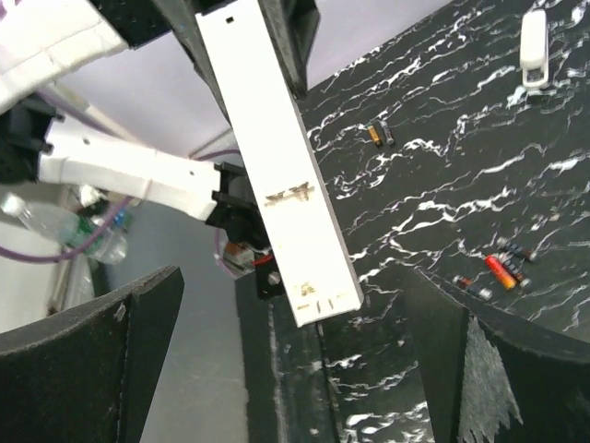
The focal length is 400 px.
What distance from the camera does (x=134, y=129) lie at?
81.8 centimetres

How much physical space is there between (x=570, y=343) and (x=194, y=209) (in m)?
0.484

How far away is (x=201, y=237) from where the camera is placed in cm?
73.8

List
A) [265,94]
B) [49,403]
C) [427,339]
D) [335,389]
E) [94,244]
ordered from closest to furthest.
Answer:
[49,403] → [427,339] → [265,94] → [335,389] → [94,244]

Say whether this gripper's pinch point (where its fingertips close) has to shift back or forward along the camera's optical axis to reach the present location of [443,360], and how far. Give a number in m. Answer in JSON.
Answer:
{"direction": "back", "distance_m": 0.045}

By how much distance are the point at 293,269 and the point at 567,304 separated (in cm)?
34.6

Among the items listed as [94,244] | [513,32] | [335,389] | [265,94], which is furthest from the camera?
[94,244]

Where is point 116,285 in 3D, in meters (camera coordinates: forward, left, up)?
(0.817, 0.359, -0.129)

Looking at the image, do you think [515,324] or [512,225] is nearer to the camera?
[515,324]

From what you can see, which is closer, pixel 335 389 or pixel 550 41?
pixel 335 389

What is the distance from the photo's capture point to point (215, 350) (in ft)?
1.962

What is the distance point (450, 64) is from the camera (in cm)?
60.3

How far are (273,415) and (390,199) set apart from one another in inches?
12.62

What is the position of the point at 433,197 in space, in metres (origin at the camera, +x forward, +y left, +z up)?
(0.515, -0.182, 0.032)

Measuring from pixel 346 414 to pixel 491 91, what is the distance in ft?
1.518

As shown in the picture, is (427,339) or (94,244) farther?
(94,244)

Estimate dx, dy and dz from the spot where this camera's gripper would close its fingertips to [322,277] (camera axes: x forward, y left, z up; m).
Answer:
(0.019, -0.013, -0.004)

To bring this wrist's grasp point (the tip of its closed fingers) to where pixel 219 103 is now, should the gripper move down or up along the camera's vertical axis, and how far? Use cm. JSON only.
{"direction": "up", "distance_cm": 7.4}

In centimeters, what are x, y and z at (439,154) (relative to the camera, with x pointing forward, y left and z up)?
(54.0, -19.8, 9.2)

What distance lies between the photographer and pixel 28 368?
69mm

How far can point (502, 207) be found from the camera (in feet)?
1.508

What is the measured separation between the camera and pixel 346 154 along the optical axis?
637mm

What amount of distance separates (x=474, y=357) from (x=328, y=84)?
715 mm

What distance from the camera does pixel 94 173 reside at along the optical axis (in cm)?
45.7

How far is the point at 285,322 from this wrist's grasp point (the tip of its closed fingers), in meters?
0.422

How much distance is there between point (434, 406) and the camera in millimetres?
112

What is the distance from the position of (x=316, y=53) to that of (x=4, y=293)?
0.794 metres
